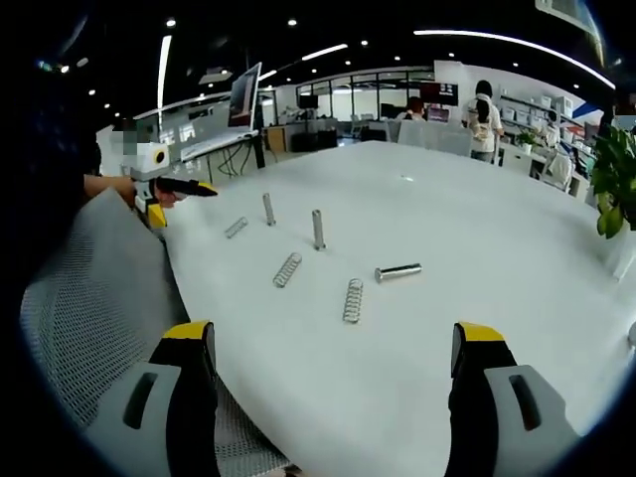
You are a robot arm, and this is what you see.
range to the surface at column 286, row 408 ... 12.8 centimetres.
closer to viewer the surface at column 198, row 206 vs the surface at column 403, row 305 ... The surface at column 403, row 305.
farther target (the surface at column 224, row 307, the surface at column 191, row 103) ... The surface at column 191, row 103.
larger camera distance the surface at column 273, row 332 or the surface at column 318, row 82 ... The surface at column 318, row 82.
